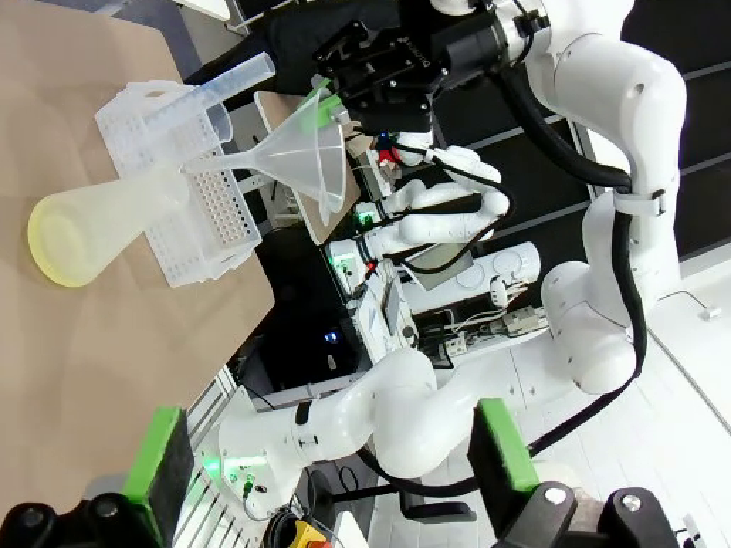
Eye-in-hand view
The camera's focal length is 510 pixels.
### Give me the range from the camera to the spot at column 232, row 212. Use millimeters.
824 mm

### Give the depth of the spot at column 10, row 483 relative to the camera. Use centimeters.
33 cm

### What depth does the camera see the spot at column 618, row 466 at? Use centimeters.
281 cm

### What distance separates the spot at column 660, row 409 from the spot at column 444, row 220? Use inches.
94 in

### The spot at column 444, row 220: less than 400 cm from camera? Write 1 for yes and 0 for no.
1

